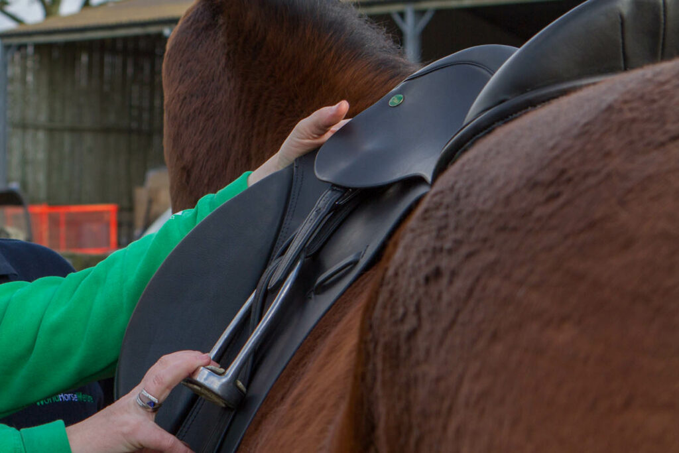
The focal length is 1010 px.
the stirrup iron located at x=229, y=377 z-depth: 855mm.
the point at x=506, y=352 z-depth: 616mm.
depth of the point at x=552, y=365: 605mm.
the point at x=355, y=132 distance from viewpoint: 961mm.
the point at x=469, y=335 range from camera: 628mm.
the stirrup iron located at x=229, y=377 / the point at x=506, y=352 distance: 313mm.
